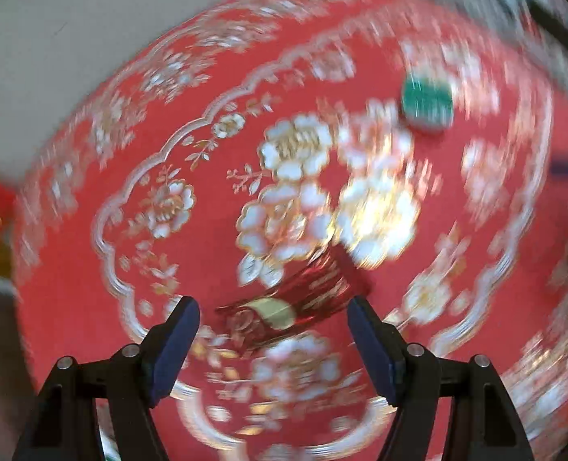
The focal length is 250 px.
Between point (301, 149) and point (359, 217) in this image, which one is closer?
point (359, 217)

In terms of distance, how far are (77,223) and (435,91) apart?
36.8 cm

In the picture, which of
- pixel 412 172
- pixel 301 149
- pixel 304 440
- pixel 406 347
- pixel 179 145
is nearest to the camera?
pixel 406 347

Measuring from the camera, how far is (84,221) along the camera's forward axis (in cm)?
20.1

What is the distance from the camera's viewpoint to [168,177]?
193mm

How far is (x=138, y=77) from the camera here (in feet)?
0.910

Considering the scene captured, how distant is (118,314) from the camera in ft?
0.528

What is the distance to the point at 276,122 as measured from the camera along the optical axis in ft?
0.627

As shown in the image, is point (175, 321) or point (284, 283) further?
point (284, 283)

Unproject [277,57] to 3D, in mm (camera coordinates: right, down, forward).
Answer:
(-5, -186, 225)

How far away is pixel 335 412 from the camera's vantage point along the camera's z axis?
0.118 meters

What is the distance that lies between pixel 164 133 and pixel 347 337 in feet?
0.766

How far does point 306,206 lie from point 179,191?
100 mm

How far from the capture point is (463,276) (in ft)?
0.425

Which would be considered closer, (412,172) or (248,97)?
(412,172)

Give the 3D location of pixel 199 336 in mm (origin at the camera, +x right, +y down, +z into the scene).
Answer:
(-54, 69, 146)

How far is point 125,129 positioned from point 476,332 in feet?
1.244

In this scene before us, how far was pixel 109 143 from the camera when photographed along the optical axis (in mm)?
233

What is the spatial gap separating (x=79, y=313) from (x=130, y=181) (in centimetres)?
13.7

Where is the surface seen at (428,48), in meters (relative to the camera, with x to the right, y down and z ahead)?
(0.175, -0.216, 0.201)

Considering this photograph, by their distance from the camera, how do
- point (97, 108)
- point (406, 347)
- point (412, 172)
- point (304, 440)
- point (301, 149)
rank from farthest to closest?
1. point (97, 108)
2. point (301, 149)
3. point (412, 172)
4. point (304, 440)
5. point (406, 347)

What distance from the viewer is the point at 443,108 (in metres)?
0.152

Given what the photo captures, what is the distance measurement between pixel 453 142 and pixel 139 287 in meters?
0.273
